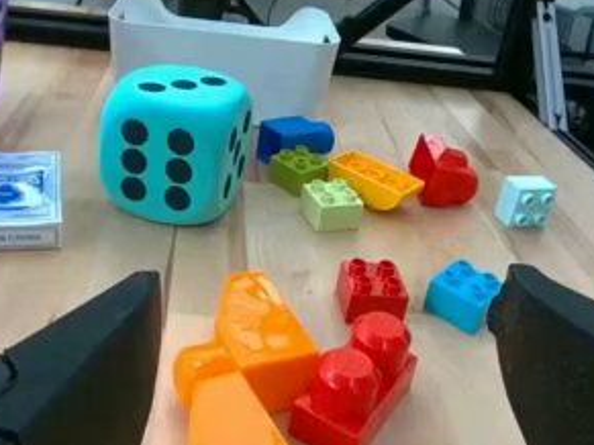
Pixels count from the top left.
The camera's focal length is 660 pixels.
Q: How far back from the lens is the surface at (107, 86), in metres?
A: About 0.612 m.
Q: How far does the camera sit from the surface at (325, 133), in metres?
A: I'd say 0.512 m.
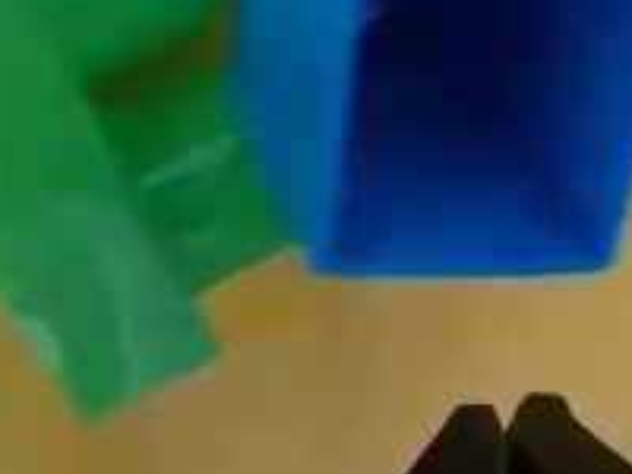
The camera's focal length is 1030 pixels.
Q: How far back from the lens is the surface at (346, 235), in metres?
A: About 0.099 m.
Q: How far does the camera sit from the surface at (519, 327), in metres?
A: I'd say 0.183 m.
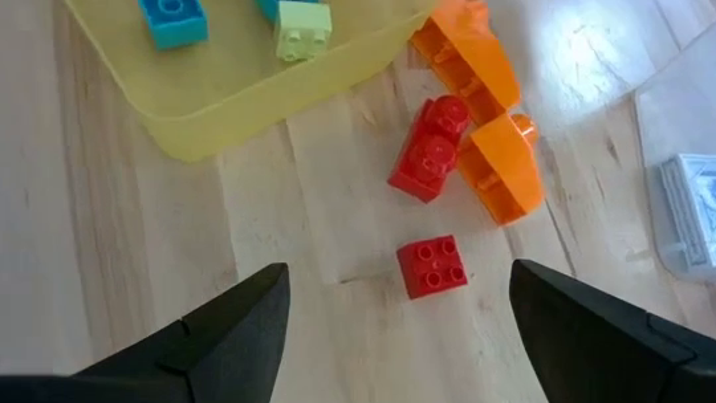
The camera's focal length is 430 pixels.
Q: How far back from the lens is the surface at (44, 363), in metres?
A: About 0.205 m.
Q: How far does the camera sit from the surface at (244, 342), in metres?
A: I'd say 0.077 m.
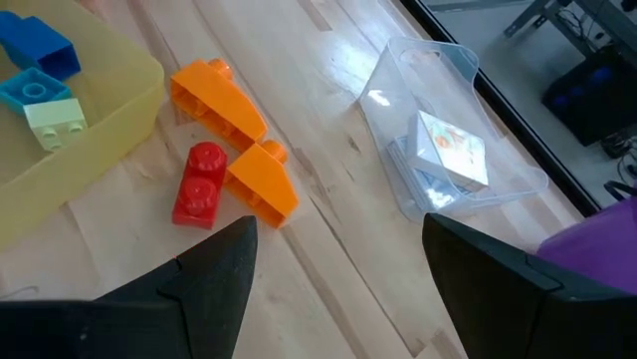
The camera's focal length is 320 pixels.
Q: How far back from the lens is the surface at (564, 62), in metres?
A: About 2.891 m.
Q: How far does the camera sit from the surface at (272, 255), in metres?
A: I'd say 0.273 m.
